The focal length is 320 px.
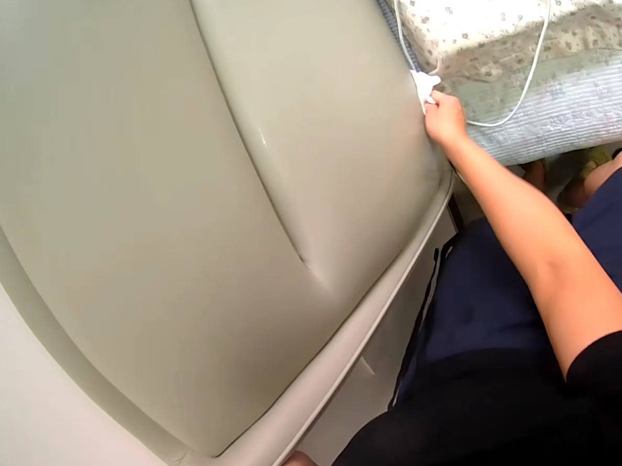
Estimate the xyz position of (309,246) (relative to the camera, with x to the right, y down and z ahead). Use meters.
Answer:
(-0.001, 0.013, 0.312)

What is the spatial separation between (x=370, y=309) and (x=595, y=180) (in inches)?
20.39

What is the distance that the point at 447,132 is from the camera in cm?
39.3

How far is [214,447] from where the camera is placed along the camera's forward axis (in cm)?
24.9

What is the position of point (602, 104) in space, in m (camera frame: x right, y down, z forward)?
(0.487, -0.227, 0.346)

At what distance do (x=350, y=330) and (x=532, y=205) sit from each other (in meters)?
0.244

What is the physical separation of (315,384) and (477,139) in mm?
509

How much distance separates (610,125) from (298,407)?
2.143ft

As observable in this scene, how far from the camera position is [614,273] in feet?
0.935

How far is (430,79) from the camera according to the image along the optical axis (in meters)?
0.437

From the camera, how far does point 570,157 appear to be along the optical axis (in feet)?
2.470

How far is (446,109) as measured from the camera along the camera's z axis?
1.347ft

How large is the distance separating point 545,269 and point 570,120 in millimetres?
354

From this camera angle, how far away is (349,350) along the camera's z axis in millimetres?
323

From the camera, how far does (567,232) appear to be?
0.824 feet

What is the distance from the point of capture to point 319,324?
1.051ft

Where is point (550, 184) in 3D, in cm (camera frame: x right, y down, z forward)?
(80.0, -16.7, 85.5)
